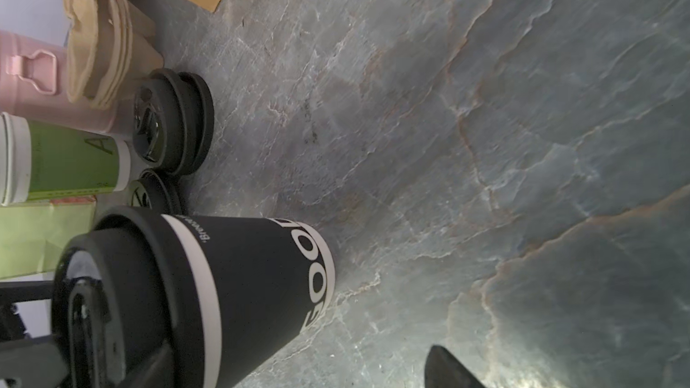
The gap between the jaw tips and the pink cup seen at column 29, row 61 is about 42 centimetres.
